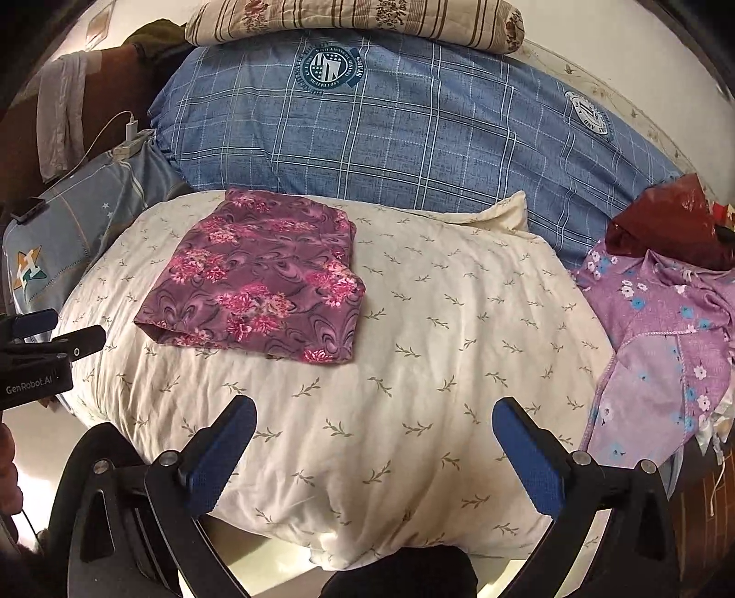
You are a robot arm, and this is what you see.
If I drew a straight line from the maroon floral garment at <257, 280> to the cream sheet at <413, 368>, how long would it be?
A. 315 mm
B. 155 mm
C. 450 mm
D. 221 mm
B. 155 mm
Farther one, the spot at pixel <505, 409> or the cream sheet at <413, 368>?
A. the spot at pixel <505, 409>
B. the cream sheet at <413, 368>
B. the cream sheet at <413, 368>
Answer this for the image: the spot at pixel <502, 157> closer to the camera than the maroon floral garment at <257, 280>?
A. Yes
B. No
B. No
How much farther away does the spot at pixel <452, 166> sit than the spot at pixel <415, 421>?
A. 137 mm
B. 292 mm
B. 292 mm
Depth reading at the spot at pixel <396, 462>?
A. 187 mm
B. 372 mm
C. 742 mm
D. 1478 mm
A. 187 mm
